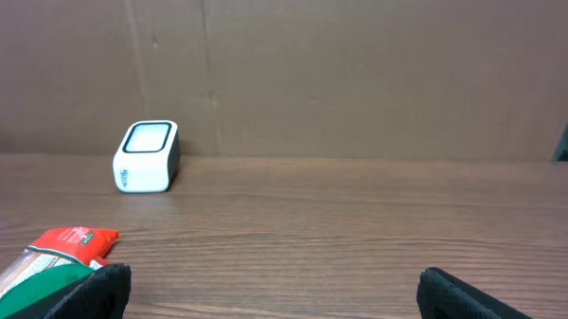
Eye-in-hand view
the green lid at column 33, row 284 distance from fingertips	22.9 cm
